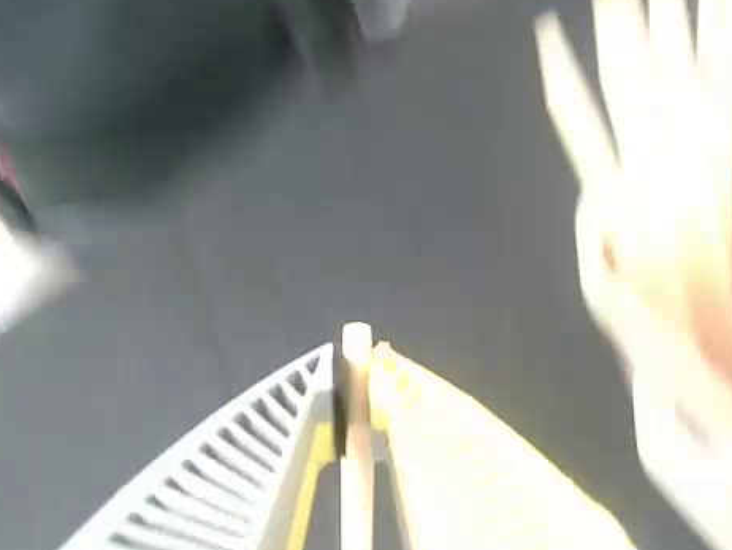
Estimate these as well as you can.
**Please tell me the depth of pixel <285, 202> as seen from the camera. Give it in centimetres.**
43.6

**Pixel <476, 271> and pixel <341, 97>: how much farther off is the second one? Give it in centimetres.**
8.6

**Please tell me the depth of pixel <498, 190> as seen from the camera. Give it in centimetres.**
38.5

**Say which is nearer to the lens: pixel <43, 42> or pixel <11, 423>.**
pixel <11, 423>

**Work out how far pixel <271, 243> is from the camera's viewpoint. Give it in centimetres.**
42.7

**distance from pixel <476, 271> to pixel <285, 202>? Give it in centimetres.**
13.1

